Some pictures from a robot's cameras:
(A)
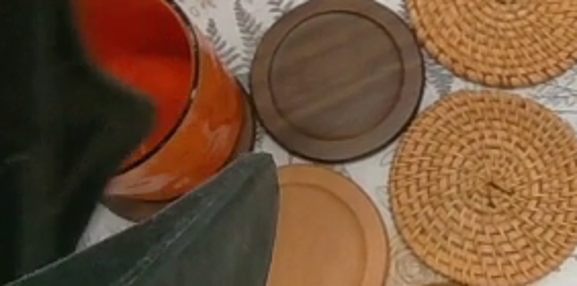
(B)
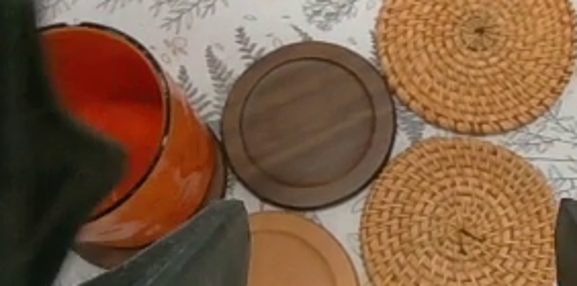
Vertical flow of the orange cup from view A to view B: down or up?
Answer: down
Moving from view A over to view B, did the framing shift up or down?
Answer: up
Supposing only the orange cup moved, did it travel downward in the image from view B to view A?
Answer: no
